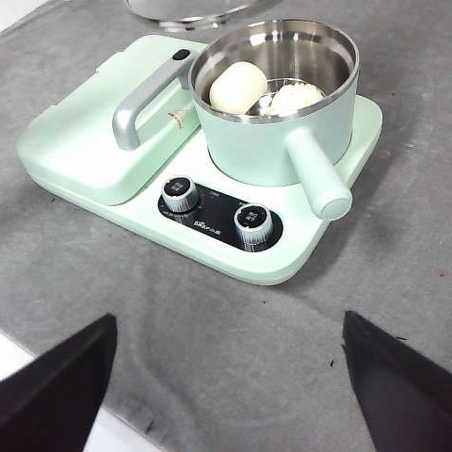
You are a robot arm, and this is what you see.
[request] What three-part shift, in the hand's frame, reaches the smooth cream bun at (238, 88)?
A) 0 inches right; 2 inches up; 13 inches forward B) 0 inches right; 2 inches down; 13 inches forward
[reply] A
[request] What three-part shift, in the hand's frame, reaches the ridged white bun at (297, 97)?
A) 3 inches right; 2 inches down; 12 inches forward B) 3 inches left; 2 inches up; 12 inches forward C) 3 inches right; 2 inches up; 12 inches forward D) 3 inches left; 2 inches down; 12 inches forward
[reply] C
[request] What three-part shift, in the hand's frame, reaches the small steamer?
A) 2 inches right; 0 inches up; 10 inches forward B) 2 inches left; 0 inches up; 10 inches forward
[reply] A
